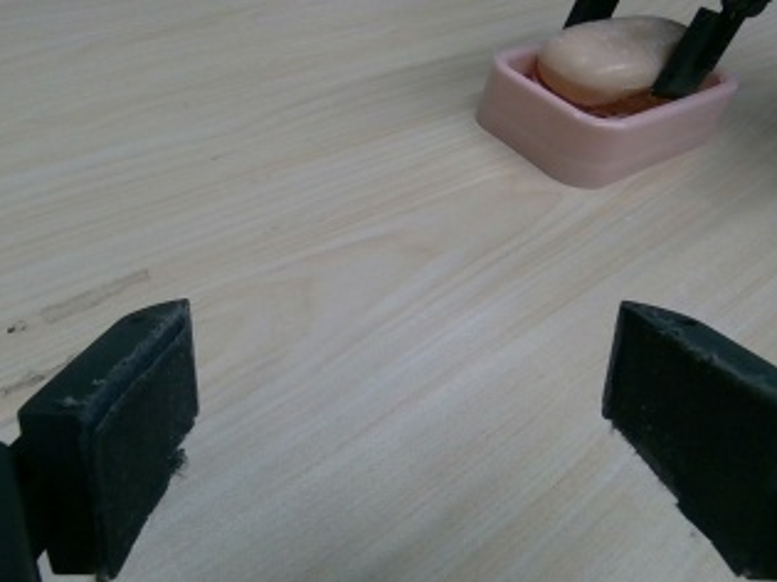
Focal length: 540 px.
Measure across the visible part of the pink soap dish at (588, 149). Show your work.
Real size ~ 12.7 cm
Edge pixels: (478, 104), (705, 137)
Size in pixels = sqrt((705 - 478)**2 + (137 - 104)**2) = 229 px
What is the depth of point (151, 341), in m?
0.08
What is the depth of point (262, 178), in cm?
25.1
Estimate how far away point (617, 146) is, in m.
0.25
